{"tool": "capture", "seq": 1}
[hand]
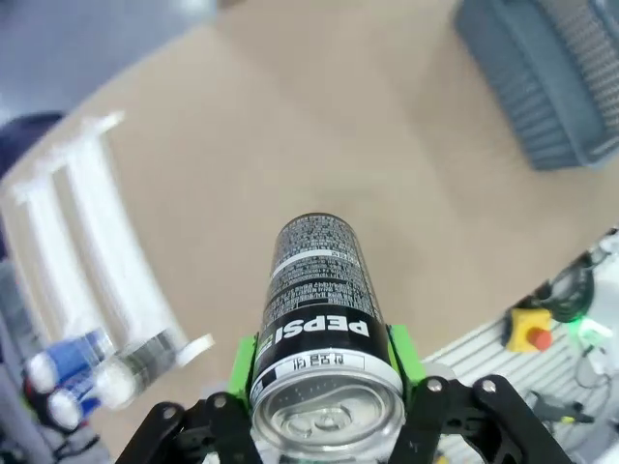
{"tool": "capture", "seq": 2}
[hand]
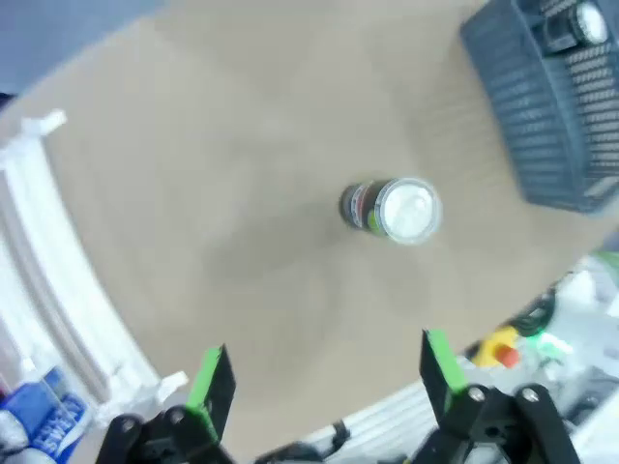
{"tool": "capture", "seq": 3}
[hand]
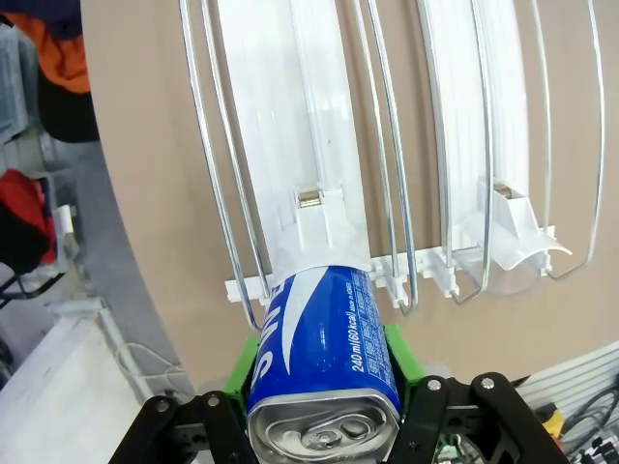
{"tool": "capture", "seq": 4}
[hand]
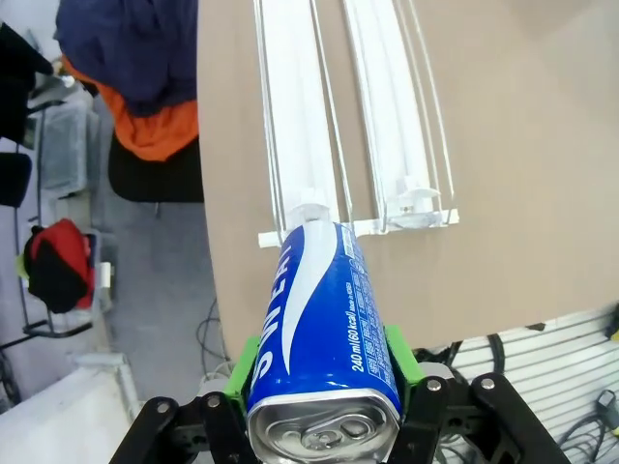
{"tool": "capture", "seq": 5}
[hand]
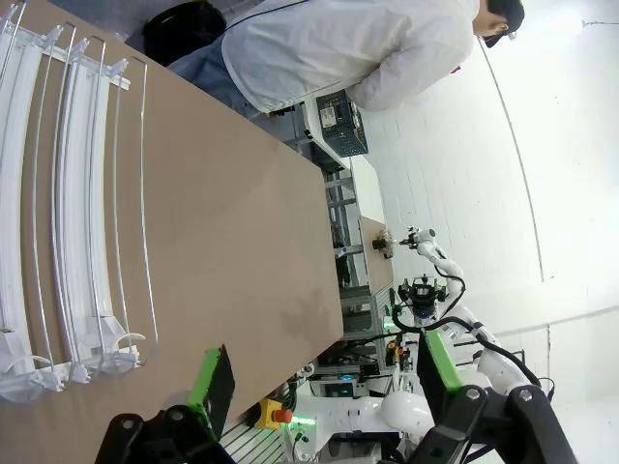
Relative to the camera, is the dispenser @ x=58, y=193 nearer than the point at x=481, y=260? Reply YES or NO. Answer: YES
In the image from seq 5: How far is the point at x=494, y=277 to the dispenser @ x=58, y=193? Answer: 470.2 cm
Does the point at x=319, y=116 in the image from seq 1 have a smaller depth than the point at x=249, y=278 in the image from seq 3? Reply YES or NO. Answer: NO
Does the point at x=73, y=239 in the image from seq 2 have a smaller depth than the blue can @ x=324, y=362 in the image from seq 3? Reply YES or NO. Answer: NO
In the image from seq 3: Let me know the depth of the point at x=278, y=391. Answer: 9.6 cm
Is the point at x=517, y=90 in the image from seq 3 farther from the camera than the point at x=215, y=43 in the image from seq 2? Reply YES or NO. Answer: NO
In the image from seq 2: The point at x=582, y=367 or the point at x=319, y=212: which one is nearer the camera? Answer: the point at x=319, y=212
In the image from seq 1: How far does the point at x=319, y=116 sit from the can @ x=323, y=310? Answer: 38.1 cm
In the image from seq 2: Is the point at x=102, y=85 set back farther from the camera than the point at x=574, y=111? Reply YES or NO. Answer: NO
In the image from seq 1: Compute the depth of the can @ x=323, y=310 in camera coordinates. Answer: 12.4 cm
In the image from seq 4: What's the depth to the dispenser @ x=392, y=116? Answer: 40.6 cm
